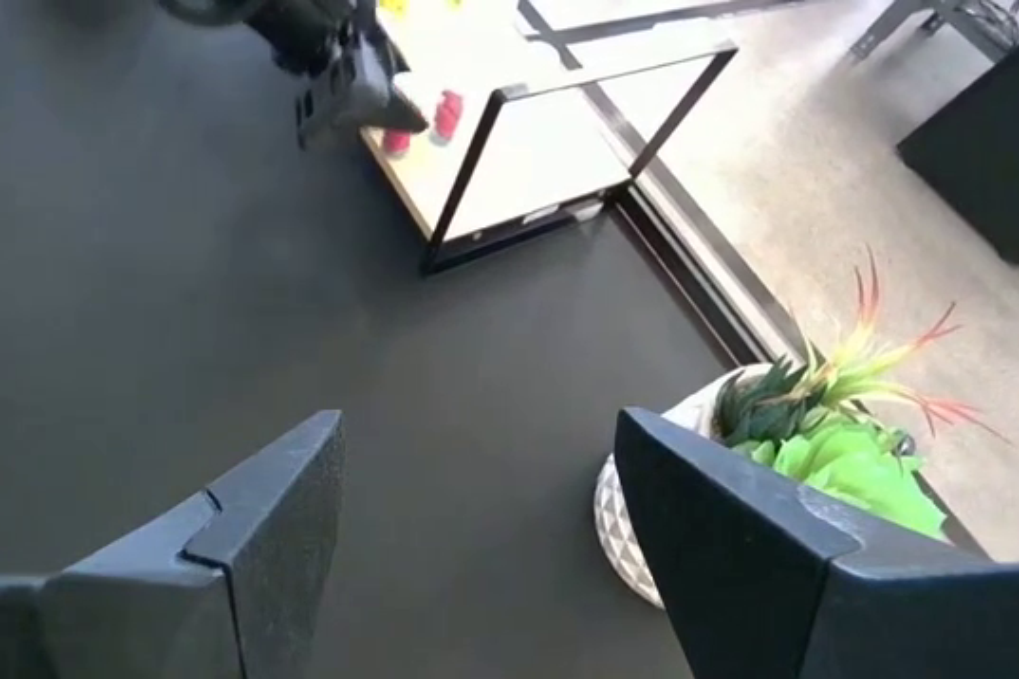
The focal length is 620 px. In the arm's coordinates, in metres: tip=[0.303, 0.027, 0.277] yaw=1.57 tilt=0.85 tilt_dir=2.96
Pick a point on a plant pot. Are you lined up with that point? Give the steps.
Plant pot: pixel (615, 547)
Where the gripper would land, going straight down: (360, 594)
Offset right in the picture ≈ 0.160 m
Offset up in the picture ≈ 0.030 m
Picture right, in the arm's axes = (cos(yaw), sin(yaw)) = (cos(1.57), sin(1.57)) = (0.001, 1.000)
Picture up, in the arm's axes = (-sin(yaw), cos(yaw)) = (-1.000, 0.001)
Move = offset right × picture right + offset up × picture up = 0.160 × (0.001, 1.000) + 0.030 × (-1.000, 0.001) = (-0.030, 0.160) m
Target = tip + move = (0.303, 0.027) + (-0.030, 0.160) = (0.273, 0.187) m
Distance to move = √((-0.030)² + 0.160²) = 0.163 m
Lined up (within 0.02 m)? 0.163 ≥ 0.02, so no
